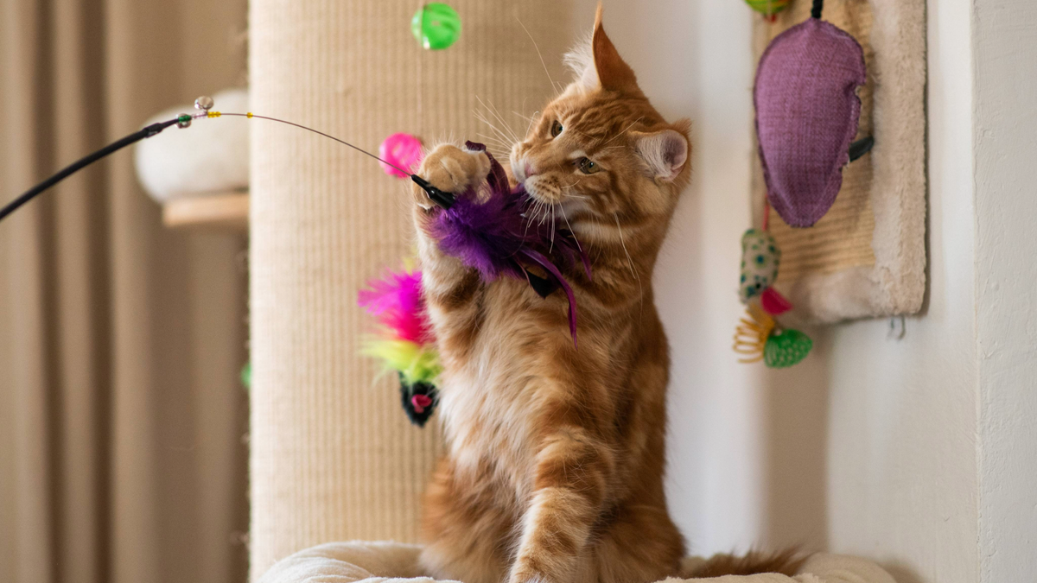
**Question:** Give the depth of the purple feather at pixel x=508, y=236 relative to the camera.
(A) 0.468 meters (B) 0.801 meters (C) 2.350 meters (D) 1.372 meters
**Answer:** (B)

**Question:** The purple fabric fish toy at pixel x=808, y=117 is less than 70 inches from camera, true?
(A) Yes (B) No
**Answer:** (A)

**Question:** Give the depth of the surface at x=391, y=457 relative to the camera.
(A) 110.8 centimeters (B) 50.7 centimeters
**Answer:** (A)

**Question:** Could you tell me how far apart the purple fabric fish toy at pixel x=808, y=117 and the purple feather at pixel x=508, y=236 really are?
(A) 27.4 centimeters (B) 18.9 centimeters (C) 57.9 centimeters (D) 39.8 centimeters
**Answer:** (A)

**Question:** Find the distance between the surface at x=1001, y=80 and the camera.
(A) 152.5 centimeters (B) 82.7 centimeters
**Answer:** (B)

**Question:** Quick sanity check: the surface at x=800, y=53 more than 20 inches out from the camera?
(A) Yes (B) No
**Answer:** (A)

